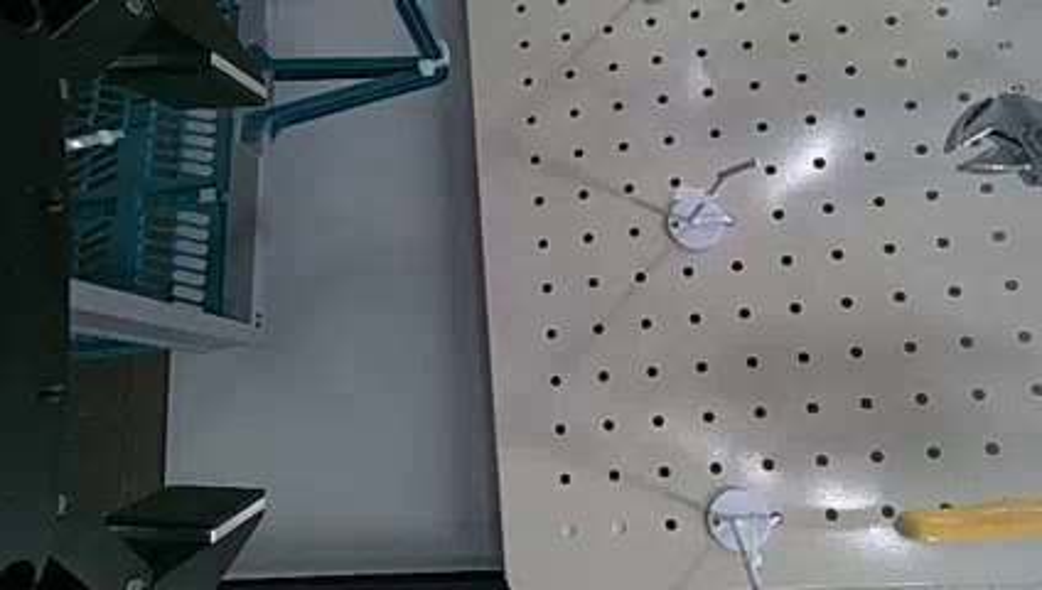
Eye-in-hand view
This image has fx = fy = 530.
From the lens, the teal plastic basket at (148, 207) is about 30 centimetres away.
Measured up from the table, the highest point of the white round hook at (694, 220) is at 6 centimetres.
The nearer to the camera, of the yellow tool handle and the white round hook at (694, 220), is the yellow tool handle.
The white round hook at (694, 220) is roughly 4 centimetres across.
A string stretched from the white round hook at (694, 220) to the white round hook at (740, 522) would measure 18 centimetres.
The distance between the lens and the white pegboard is 32 centimetres.
